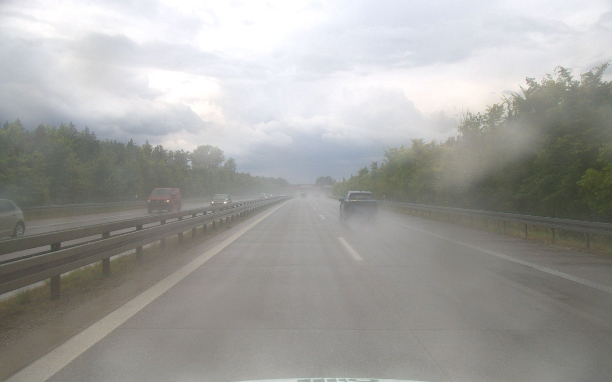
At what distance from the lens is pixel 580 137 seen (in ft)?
69.9

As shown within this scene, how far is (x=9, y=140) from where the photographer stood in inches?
1320

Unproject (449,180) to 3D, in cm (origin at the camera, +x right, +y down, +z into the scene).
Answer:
(996, -52, 3687)

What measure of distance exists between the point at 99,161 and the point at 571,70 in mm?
43402

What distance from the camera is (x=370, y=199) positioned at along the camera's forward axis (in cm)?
2514

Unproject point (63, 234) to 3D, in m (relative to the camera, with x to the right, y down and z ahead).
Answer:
(-3.58, 0.65, 7.44)

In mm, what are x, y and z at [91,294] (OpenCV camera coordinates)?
(-3358, 1552, 7862)

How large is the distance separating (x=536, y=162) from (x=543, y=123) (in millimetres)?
1898

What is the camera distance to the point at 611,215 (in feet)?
61.7

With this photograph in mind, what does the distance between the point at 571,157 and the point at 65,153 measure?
1410 inches

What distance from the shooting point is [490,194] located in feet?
98.4

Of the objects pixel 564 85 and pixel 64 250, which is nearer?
pixel 64 250

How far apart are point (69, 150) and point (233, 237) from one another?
1146 inches

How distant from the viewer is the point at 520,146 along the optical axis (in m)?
23.1

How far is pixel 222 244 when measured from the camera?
577 inches

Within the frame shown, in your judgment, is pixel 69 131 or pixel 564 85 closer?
pixel 564 85

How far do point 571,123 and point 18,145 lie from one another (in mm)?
32735

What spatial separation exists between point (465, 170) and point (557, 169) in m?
8.64

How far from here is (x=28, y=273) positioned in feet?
20.1

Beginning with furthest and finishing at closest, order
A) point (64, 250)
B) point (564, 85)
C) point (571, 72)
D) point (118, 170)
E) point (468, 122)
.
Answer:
point (118, 170), point (468, 122), point (564, 85), point (571, 72), point (64, 250)

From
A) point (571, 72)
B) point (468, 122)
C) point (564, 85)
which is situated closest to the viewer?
point (571, 72)

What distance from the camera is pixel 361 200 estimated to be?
81.4ft

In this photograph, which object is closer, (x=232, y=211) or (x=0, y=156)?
(x=232, y=211)
